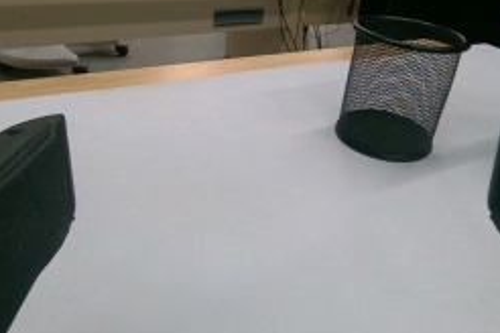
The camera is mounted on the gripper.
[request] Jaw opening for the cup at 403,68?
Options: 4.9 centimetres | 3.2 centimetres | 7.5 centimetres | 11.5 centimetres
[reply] 7.5 centimetres
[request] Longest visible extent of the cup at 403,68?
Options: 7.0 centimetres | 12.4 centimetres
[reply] 12.4 centimetres
